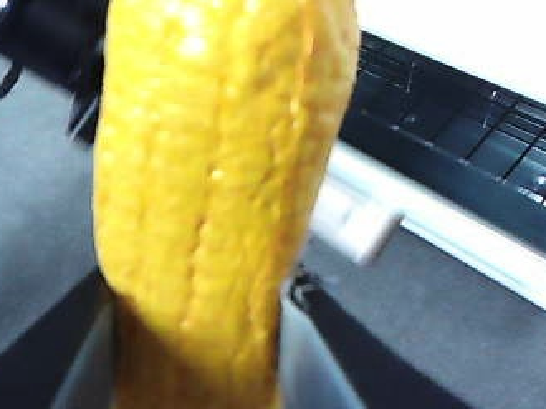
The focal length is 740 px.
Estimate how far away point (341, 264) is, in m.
0.508
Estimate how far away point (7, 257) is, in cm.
58.4
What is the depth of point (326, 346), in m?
0.094
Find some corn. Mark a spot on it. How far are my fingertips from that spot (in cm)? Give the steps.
Where the fingertips would meet: at (199, 285), depth ~ 13.4 cm
Corn: at (217, 227), depth ~ 10.8 cm
Ahead = object depth - fingertip depth = 10.8 - 13.4 = -2.6 cm
Right of the fingertips ~ 0.3 cm
Down from the fingertips ~ -1.3 cm
Straight-line distance = sqrt(ahead**2 + right**2 + down**2) = sqrt((-2.6)**2 + 0.3**2 + (-1.3)**2) = 2.9 cm
